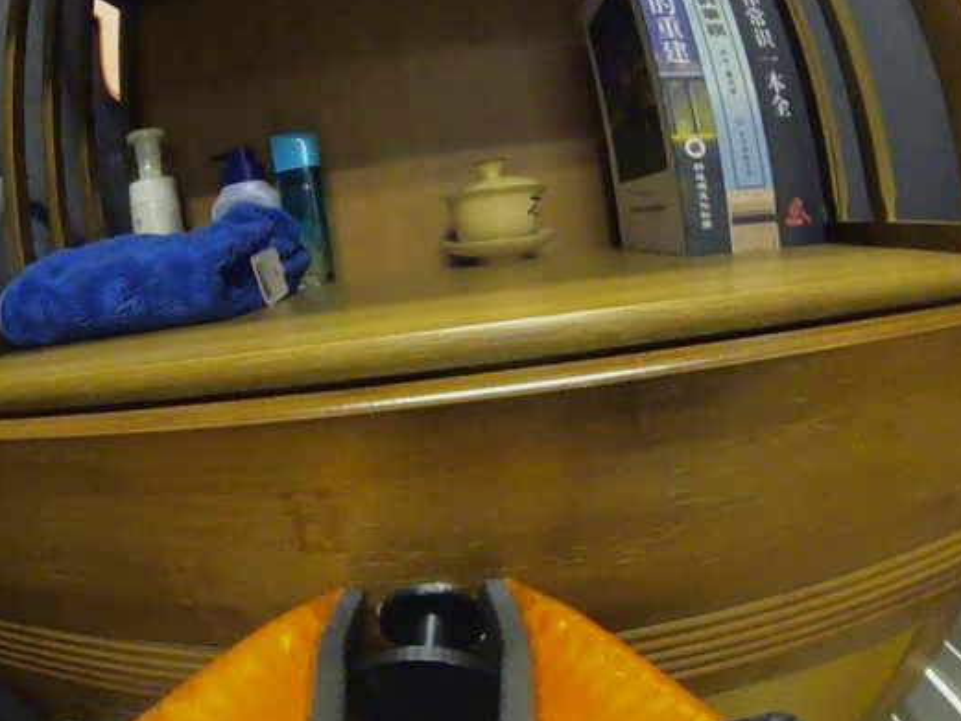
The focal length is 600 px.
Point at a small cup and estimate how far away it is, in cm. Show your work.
Position in the image: (495, 207)
Endpoints: (445, 200), (541, 200)
Apparent size = 541 - 445 = 96 px
Physical size ≈ 7.4 cm
Distance = focal length · physical size / apparent size = 600 · 7.4 / 96 = 46.2 cm
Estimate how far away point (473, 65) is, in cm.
51.8
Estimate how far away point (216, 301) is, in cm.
31.4
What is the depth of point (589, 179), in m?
0.535
